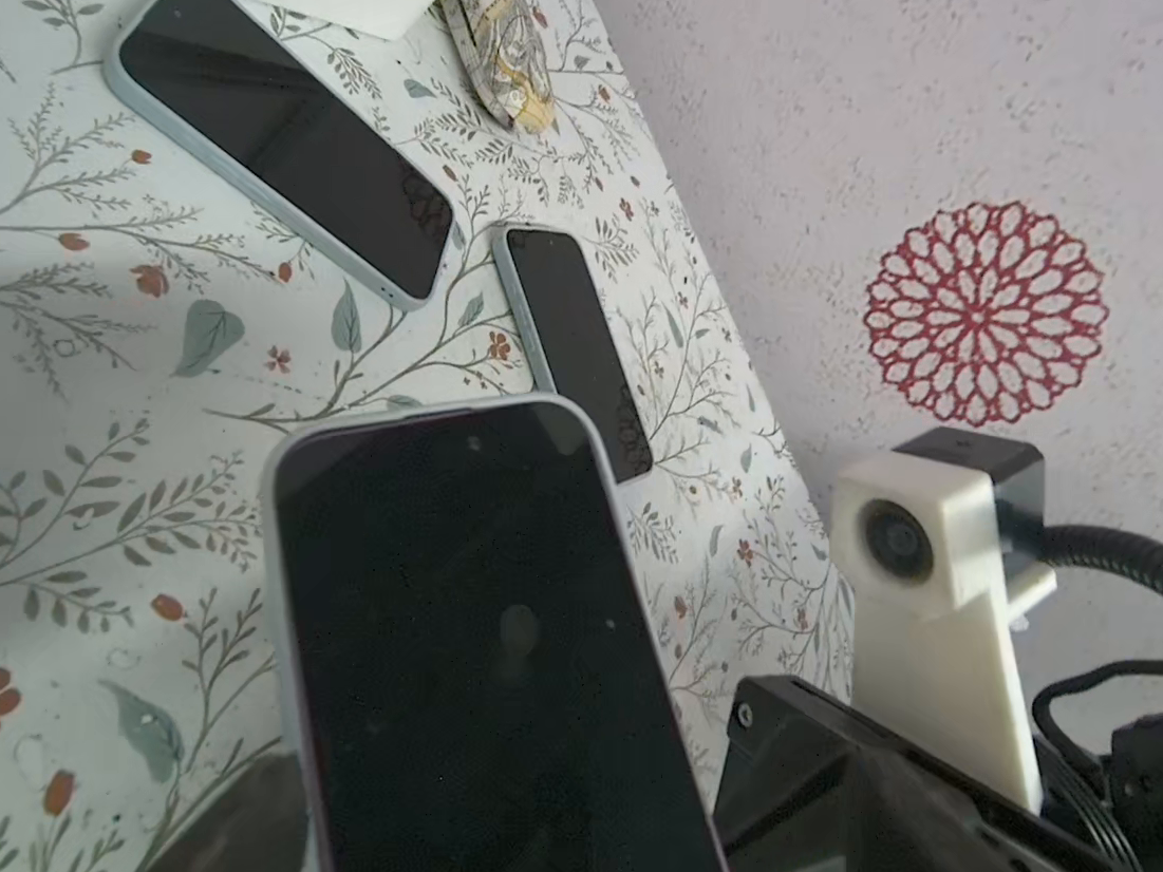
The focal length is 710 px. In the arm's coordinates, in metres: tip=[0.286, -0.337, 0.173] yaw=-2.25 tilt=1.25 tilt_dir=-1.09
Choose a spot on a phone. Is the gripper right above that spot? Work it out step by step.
Phone: pixel (202, 70)
Where the gripper would land: (474, 801)
Offset right in the picture ≈ -0.051 m
Offset up in the picture ≈ 0.240 m
Picture right, in the arm's axes = (cos(yaw), sin(yaw)) = (cos(-2.25), sin(-2.25)) = (-0.628, -0.778)
Picture up, in the arm's axes = (-sin(yaw), cos(yaw)) = (0.778, -0.628)
Move = offset right × picture right + offset up × picture up = -0.051 × (-0.628, -0.778) + 0.240 × (0.778, -0.628) = (0.219, -0.111) m
Target = tip + move = (0.286, -0.337) + (0.219, -0.111) = (0.505, -0.448) m
Length of the move = √(0.219² + (-0.111)²) = 0.246 m
Lined up (within 0.02 m)? 0.246 ≥ 0.02, so no
